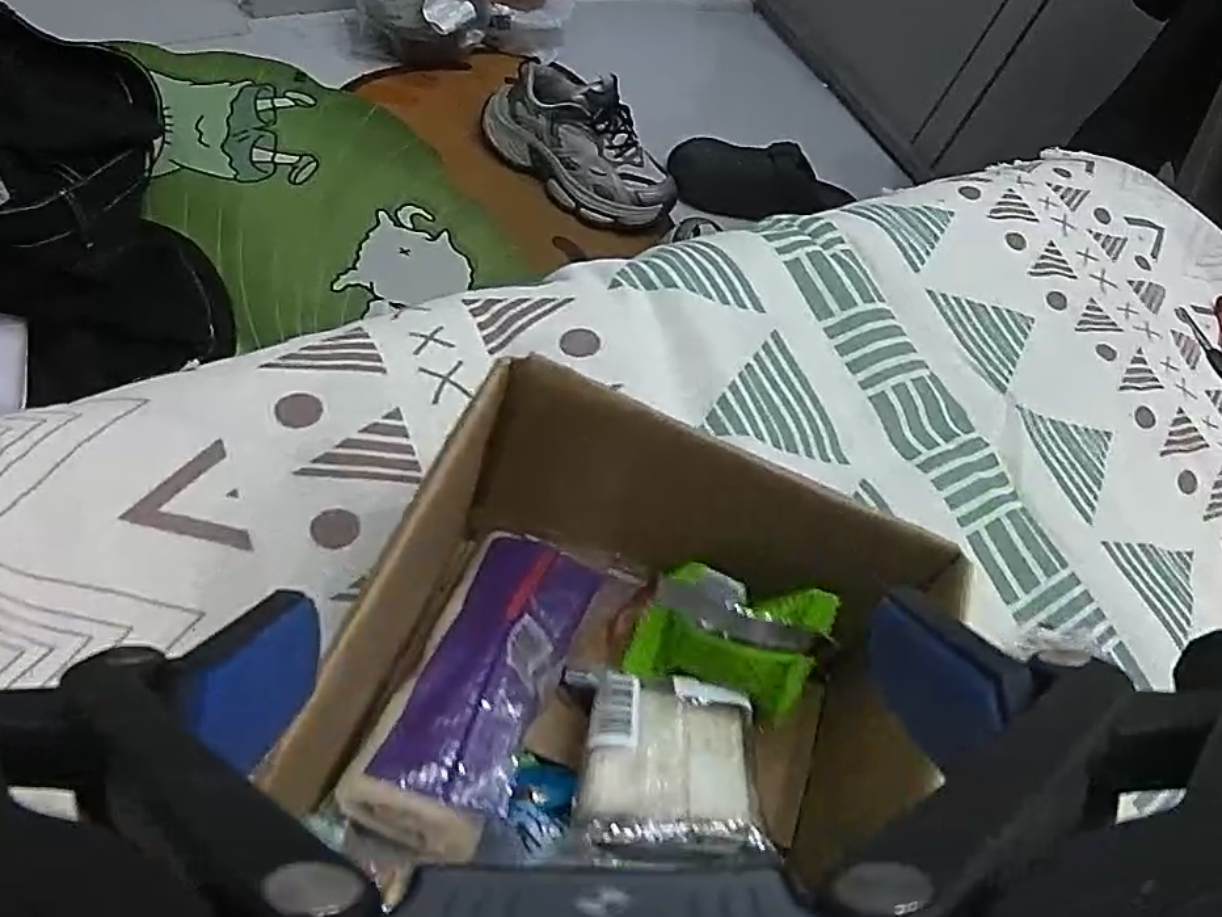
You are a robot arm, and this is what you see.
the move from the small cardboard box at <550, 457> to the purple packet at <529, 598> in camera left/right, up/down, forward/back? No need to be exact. 1 cm left, then 4 cm down, then 1 cm back
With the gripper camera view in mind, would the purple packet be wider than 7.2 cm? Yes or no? no
